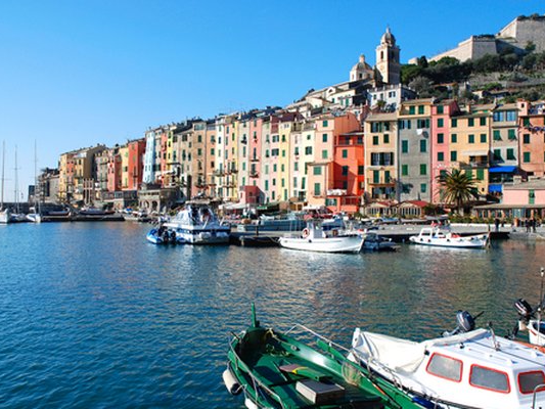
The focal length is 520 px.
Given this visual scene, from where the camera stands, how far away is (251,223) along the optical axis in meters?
67.0

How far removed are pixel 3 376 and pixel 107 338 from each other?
3.93 meters

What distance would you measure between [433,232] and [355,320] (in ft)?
105

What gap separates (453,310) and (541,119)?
5030 centimetres

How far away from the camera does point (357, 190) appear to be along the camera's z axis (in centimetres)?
7395

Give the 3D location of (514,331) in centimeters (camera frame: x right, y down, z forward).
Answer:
(776, 408, 1641)

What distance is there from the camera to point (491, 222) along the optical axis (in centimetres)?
5595

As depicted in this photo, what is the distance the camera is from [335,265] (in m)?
37.7

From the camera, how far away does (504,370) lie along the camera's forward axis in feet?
35.2

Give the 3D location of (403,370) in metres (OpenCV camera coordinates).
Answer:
(3.21, 4.07, 12.63)

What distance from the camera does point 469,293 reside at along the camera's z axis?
25760mm

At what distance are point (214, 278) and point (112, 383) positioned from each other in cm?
1708

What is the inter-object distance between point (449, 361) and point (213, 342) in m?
9.06

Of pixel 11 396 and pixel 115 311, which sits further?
pixel 115 311

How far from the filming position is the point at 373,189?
235ft

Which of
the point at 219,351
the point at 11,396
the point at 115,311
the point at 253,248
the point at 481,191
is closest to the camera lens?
the point at 11,396

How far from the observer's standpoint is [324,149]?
76.4 m

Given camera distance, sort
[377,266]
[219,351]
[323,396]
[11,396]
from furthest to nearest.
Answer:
[377,266] > [219,351] > [11,396] > [323,396]

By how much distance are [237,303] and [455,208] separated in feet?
153

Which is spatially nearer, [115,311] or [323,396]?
[323,396]

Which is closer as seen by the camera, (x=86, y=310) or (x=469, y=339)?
(x=469, y=339)

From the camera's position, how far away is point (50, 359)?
665 inches

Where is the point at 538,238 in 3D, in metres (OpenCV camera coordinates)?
(25.50, 3.29, 49.09)
